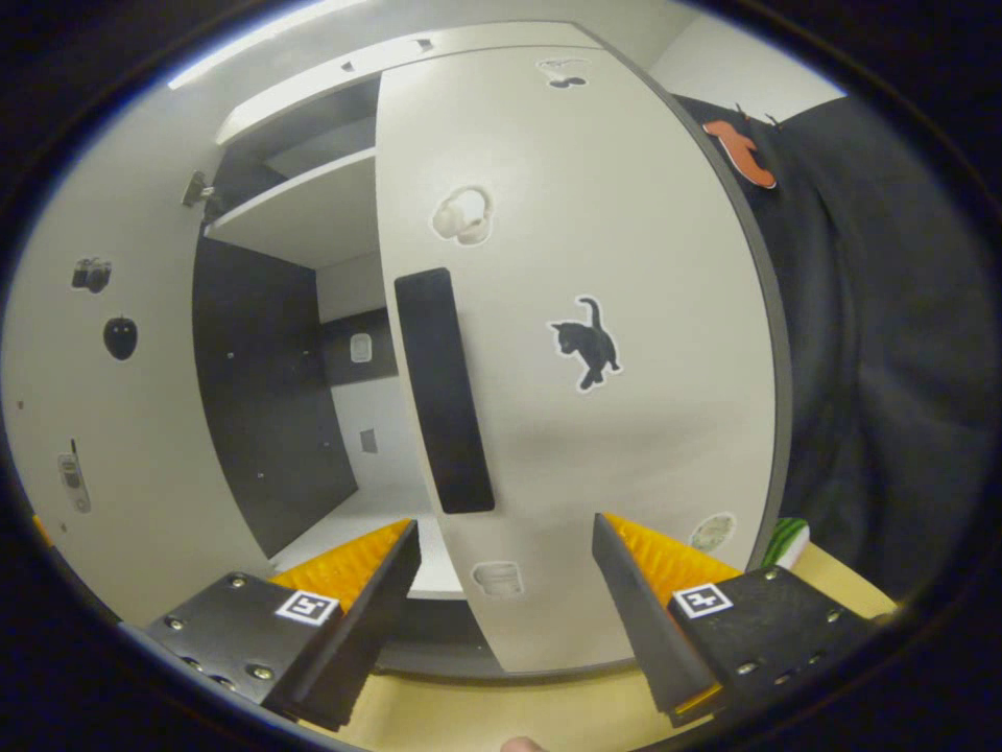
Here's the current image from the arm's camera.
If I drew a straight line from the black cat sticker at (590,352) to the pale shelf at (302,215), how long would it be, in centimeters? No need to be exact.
36 centimeters

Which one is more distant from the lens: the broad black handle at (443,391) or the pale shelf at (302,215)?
The pale shelf

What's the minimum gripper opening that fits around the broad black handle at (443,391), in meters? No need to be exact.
0.03 meters

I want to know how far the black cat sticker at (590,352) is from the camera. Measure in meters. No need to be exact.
0.19 meters

